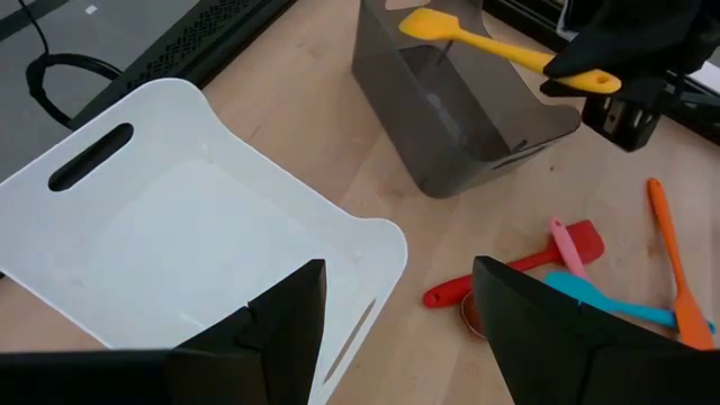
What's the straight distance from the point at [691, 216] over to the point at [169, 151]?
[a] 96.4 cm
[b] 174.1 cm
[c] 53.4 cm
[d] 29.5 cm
c
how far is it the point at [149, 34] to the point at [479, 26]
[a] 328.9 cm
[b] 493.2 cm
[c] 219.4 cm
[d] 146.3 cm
d
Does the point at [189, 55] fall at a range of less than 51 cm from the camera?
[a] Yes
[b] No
a
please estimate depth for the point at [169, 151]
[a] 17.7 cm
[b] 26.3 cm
b
